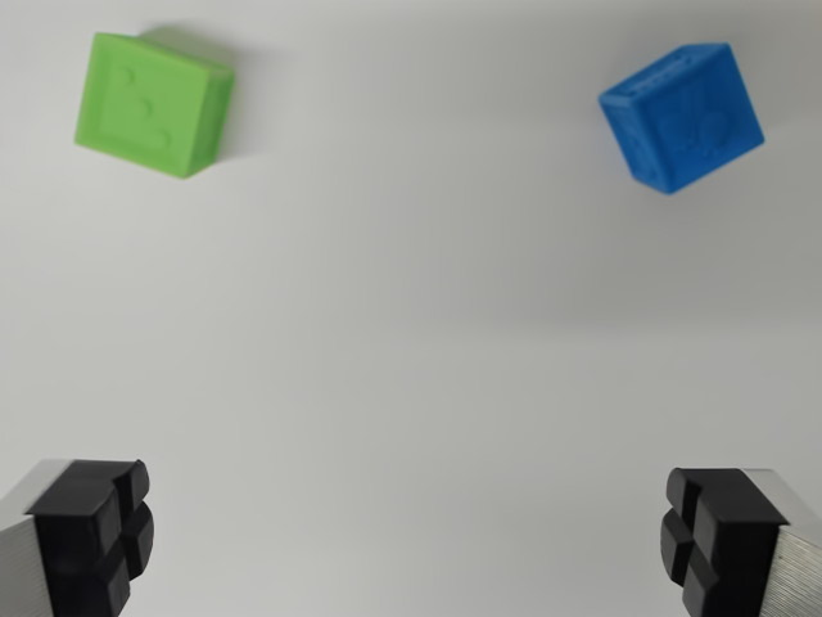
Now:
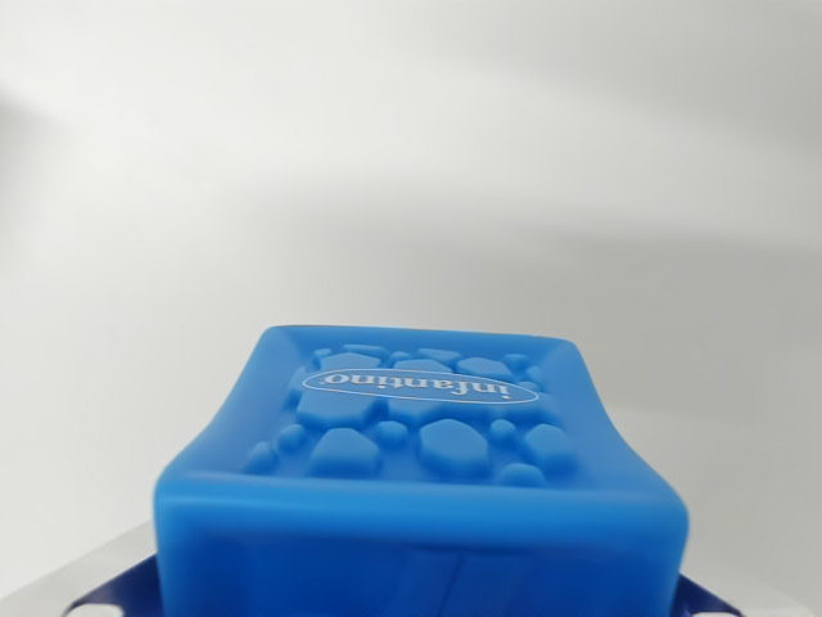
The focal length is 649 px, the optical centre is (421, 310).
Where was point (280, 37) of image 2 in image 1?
out of view
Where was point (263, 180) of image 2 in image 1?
[404, 53]
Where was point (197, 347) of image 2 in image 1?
[388, 163]
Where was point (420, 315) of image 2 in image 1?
[507, 108]
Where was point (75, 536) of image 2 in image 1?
[345, 298]
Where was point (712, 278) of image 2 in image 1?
[665, 36]
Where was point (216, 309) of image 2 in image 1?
[394, 137]
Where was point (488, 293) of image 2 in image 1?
[542, 83]
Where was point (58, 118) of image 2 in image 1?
[290, 51]
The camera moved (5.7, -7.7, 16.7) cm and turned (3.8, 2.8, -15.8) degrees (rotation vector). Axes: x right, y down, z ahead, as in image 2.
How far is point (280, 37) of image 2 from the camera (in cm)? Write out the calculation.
Same point in image 1: out of view, so can't triangulate
Depth by eye ≈ 18.9 cm
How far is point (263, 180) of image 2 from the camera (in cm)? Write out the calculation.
Same point in image 1: (404, 53)
Lens distortion: small
Without the rotation = (404, 53) rotated by (-3.8, -2.8, 15.8) degrees = (437, 102)
Shift in x = 437 − 263 = 174 px
Pixels from centre = 437 − 421 = 16 px
Depth = (focal length × move right − pixels from centre × move ahead) / shift = (649 × 5.7 − 16 × 16.7) / 174 = (3699.3 − 267.2) / 174 = 3432.1 / 174 = 19.7 cm
